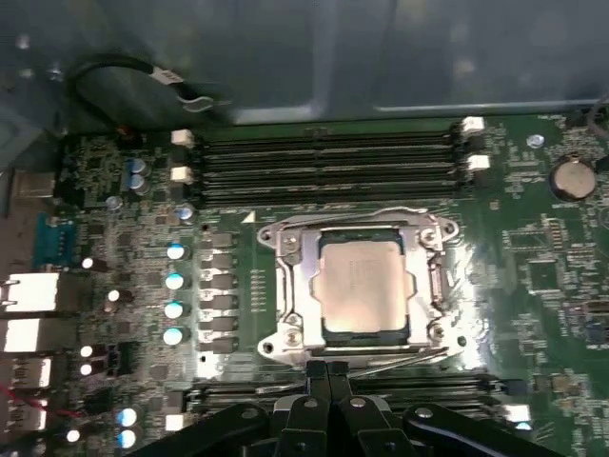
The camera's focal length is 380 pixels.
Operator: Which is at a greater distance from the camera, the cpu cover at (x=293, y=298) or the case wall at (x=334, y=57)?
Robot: The cpu cover is more distant.
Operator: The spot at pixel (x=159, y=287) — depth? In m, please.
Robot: That's 0.192 metres.
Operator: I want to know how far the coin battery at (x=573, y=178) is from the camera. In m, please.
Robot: That's 0.192 metres.
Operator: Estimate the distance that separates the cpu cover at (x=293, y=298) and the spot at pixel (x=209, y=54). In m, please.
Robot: roughly 0.116 metres
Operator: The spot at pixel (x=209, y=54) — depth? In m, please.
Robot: About 0.159 metres.
